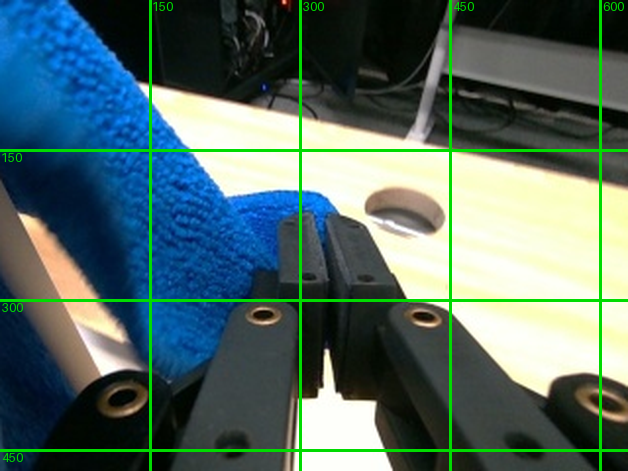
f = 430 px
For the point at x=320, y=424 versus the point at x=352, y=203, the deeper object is the point at x=352, y=203.
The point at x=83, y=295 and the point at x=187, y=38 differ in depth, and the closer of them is the point at x=83, y=295.
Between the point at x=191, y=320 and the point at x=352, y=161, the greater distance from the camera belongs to the point at x=352, y=161.
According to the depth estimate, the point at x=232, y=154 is 313 millimetres from the camera.
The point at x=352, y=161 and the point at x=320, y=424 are 192 millimetres apart.
